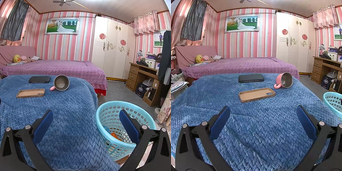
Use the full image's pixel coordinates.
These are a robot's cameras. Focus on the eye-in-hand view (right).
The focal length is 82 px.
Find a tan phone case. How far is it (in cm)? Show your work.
Pixel: (257, 94)
Edge pixels: (239, 97), (274, 91)
Size in the image = √((274 − 239)² + (97 − 91)²) = 36 px
Real size ≈ 15.4 cm
Distance = focal length × real size / size in the image = 82 × 15.4 / 36 = 35.1 cm
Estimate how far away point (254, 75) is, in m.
0.524
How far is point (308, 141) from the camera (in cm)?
13.9
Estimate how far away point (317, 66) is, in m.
1.892
